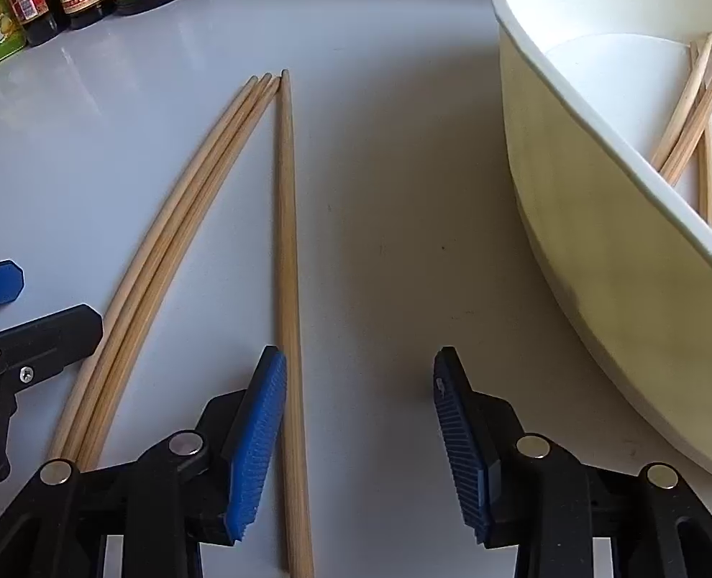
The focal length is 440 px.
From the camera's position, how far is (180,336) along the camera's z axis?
0.147 m

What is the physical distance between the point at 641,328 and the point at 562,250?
3.2cm

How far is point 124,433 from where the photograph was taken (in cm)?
12.9

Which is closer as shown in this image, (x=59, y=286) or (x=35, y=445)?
(x=35, y=445)

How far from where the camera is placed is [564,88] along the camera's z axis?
0.074m

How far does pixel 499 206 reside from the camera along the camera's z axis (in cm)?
16.6

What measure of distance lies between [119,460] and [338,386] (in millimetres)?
78

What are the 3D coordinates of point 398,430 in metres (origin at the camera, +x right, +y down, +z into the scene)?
(0.012, 0.041, 0.125)

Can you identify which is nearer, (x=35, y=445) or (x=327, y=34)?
(x=35, y=445)

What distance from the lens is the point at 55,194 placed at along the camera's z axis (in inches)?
7.87

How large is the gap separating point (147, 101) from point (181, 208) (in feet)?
0.387

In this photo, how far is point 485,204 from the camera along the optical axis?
16.7 cm

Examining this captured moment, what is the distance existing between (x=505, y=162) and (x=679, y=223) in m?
0.132

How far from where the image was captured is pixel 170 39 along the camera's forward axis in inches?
11.39

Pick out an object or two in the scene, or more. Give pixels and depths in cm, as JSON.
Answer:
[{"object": "tub", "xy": [608, 318], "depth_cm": 9.5}, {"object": "lone stick", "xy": [290, 318], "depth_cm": 14.6}]

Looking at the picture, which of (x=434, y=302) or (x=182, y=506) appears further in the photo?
(x=434, y=302)

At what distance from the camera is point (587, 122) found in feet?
0.224

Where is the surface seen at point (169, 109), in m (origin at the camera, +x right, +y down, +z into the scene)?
(-0.110, -0.104, 0.228)
